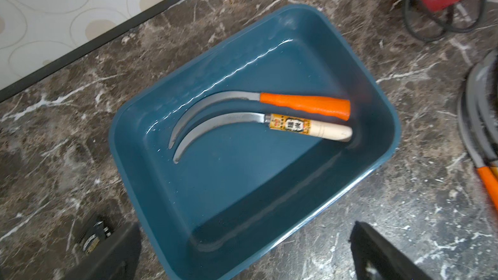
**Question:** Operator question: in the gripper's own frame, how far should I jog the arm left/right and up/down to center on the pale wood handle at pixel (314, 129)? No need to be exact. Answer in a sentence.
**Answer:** Shift 0.10 metres right and 0.08 metres down.

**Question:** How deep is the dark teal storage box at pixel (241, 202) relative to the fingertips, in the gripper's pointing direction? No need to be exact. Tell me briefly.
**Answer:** Estimated 0.17 metres.

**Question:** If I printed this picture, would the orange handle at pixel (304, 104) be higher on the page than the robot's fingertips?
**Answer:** Yes.

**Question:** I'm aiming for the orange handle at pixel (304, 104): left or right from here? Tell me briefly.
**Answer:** From what I can see, right.

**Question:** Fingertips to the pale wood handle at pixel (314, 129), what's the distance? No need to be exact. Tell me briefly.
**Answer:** 0.26 metres, roughly.

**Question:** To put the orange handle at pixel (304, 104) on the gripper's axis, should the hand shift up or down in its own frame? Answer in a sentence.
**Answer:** You'd move down.

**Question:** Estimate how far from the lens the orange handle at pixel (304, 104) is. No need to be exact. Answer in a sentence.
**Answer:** It's about 0.34 metres away.

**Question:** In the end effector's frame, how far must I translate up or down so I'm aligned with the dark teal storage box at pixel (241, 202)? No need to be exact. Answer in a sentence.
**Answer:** It's 0.18 metres down in the gripper's frame.

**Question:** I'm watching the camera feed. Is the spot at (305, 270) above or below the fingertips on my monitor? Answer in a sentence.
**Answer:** The spot at (305, 270) appears below the fingertips in the picture.

